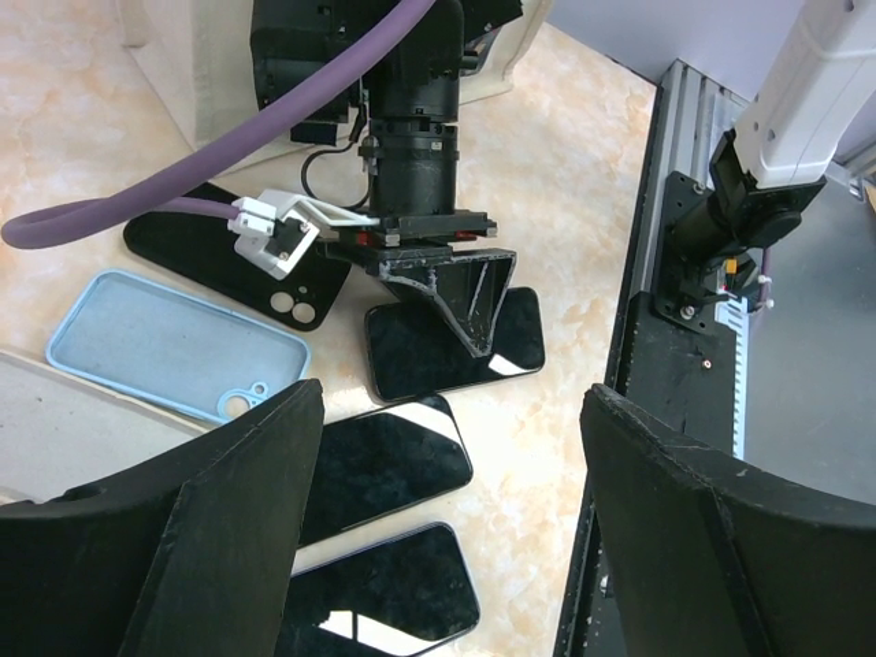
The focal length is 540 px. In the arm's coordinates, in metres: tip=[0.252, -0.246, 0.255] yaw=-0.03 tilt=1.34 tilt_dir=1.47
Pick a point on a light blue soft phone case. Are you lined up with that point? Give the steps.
Light blue soft phone case: pixel (166, 344)
Spot straight below the gripper: (345, 510)
Error right in the picture ≈ -0.129 m
Error up in the picture ≈ 0.099 m
Picture right, in the arm's axes = (cos(yaw), sin(yaw)) = (cos(-0.03), sin(-0.03)) = (1.000, -0.030)
Picture up, in the arm's axes = (-sin(yaw), cos(yaw)) = (0.030, 1.000)
Move = error right × picture right + error up × picture up = -0.129 × (1.000, -0.030) + 0.099 × (0.030, 1.000) = (-0.126, 0.103) m
Goal = tip + move = (0.252, -0.246) + (-0.126, 0.103) = (0.126, -0.143) m
Distance to move = √((-0.126)² + 0.103²) = 0.163 m
Lined up (within 0.02 m)? 0.163 ≥ 0.02, so no
